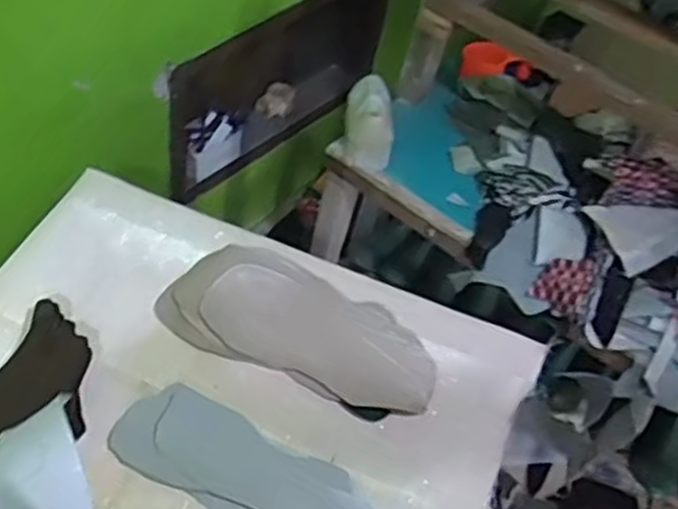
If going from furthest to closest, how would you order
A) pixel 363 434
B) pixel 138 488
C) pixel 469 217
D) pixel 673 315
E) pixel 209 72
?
1. pixel 209 72
2. pixel 469 217
3. pixel 673 315
4. pixel 363 434
5. pixel 138 488

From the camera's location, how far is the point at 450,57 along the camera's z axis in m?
1.410

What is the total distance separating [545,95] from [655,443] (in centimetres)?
57.7

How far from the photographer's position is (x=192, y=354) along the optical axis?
0.855 metres

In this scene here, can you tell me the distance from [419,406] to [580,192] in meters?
0.469

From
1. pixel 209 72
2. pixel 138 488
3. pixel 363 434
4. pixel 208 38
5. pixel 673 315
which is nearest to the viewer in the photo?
pixel 138 488

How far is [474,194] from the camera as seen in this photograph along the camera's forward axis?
47.54 inches

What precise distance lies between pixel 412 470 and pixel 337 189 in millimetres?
571

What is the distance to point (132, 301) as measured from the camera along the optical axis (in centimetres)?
88.9

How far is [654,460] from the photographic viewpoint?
1328mm

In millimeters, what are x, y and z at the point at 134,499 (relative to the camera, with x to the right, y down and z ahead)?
(-201, 240, 748)

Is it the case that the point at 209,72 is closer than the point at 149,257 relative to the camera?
No

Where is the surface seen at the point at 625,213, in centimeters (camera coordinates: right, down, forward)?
(37.9, -5.7, 112.0)

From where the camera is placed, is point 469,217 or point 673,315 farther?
point 469,217

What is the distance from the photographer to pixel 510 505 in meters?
1.531

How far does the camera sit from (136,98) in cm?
130.6

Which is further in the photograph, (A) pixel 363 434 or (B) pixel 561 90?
(B) pixel 561 90

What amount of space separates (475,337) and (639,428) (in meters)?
0.352

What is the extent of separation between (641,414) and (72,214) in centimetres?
79.3

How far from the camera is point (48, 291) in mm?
864

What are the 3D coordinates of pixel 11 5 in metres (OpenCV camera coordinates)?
(-0.502, -0.382, 1.123)

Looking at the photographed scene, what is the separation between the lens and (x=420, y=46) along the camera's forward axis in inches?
49.08

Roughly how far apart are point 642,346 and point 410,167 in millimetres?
402
